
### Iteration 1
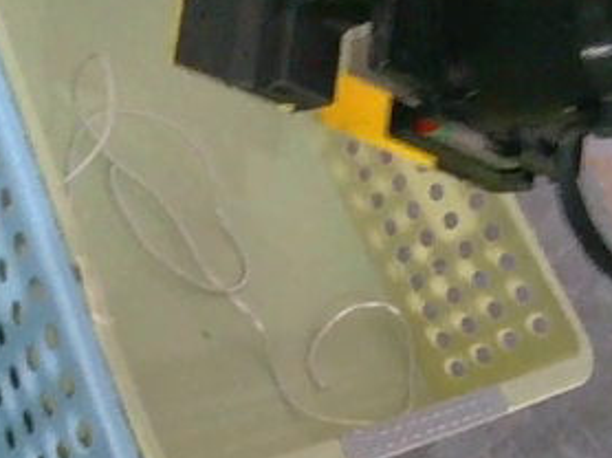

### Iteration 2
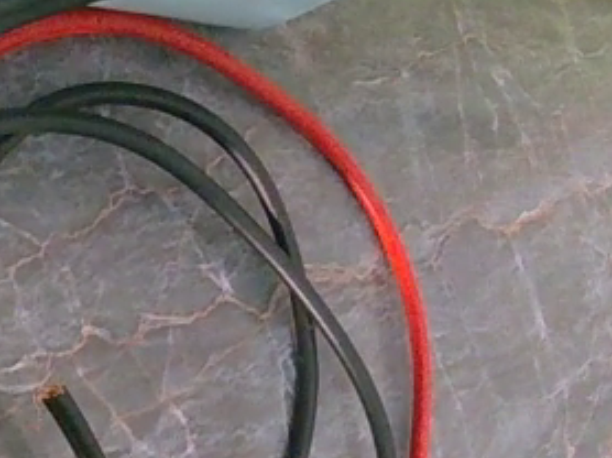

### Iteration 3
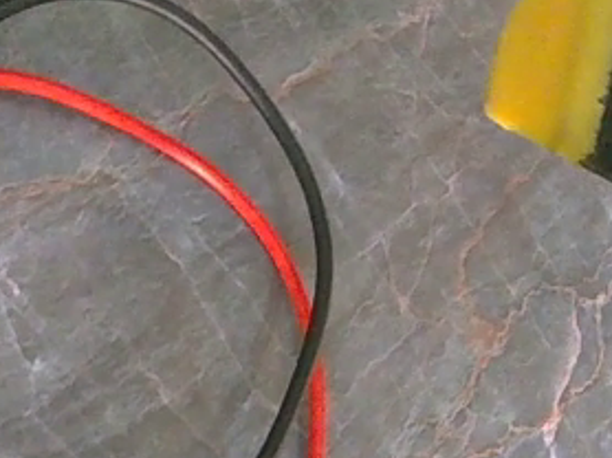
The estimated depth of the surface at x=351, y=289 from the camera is 183mm.
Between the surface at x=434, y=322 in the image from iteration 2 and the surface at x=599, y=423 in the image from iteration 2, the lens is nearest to the surface at x=434, y=322 in the image from iteration 2.
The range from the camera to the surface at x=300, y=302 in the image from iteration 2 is 144mm.
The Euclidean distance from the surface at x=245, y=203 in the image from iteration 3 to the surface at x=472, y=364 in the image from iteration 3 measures 65mm.
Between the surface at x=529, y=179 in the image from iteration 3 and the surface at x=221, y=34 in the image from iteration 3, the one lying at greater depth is the surface at x=529, y=179 in the image from iteration 3.
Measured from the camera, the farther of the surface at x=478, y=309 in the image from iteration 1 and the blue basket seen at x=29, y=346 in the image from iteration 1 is the surface at x=478, y=309 in the image from iteration 1.
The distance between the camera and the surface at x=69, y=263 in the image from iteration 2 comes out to 118mm.
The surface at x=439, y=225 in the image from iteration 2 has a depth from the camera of 178mm.
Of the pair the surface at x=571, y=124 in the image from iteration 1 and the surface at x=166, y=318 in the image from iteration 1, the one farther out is the surface at x=166, y=318 in the image from iteration 1.
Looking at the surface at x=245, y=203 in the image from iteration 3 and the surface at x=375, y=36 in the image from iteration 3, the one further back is the surface at x=375, y=36 in the image from iteration 3.
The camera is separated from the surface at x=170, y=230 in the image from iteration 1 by 369mm.
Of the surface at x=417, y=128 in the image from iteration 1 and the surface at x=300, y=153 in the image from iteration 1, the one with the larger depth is the surface at x=300, y=153 in the image from iteration 1.
